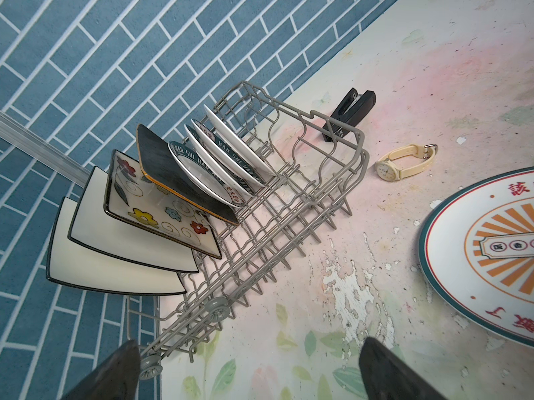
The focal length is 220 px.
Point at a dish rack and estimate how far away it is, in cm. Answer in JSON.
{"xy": [320, 170], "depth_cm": 39.5}
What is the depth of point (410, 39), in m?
0.441
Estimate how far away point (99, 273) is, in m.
0.348
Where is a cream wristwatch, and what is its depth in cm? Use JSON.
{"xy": [389, 171], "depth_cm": 31.5}
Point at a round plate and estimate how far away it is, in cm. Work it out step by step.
Pixel: (498, 238)
Edge pixels: (497, 175), (497, 333)
Size in the image = 333 - 175 = 158 px
Real size ~ 15.3 cm
Depth = focal length * real size / size in the image = 220 * 15.3 / 158 = 21.3 cm
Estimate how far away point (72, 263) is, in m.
0.336
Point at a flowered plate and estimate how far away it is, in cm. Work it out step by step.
Pixel: (138, 202)
Edge pixels: (108, 180), (215, 238)
Size in the image = sqrt((215 - 108)**2 + (238 - 180)**2) = 122 px
Real size ~ 20.1 cm
Depth = focal length * real size / size in the image = 220 * 20.1 / 122 = 36.2 cm
